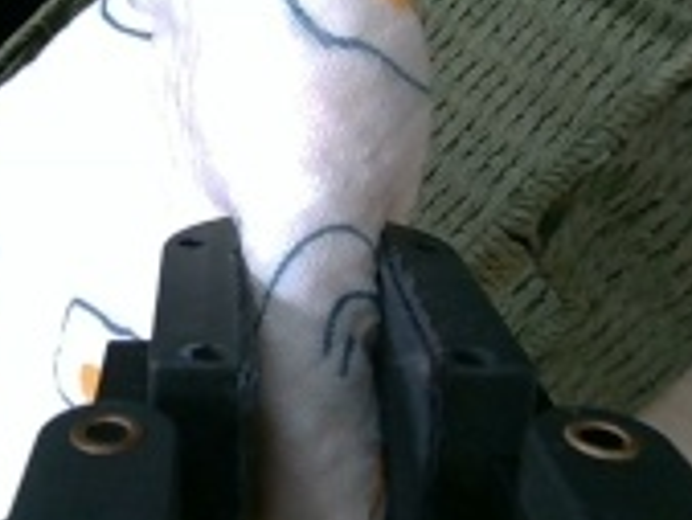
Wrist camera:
**Judge whether the cloth at 247,83 lies more than 2.1 in away from the camera. (yes/no)**
yes

**What is the depth value of pixel 161,63? Tell me briefly.**
Estimated at 5.9 in.

**I'd like the distance from the camera to pixel 362,460. Tell me briefly.**
3.8 in.

**How far off is pixel 42,145 from the cloth at 247,83? Tell me briefly.**
Roughly 2.7 in in a straight line.

**how far apart pixel 542,206 and pixel 362,460
Tell me briefly.**
Straight line: 5.3 in.

**Find which of pixel 542,206 and pixel 436,231 lies farther from the camera. Tell me briefly.**
Pixel 436,231 is more distant.

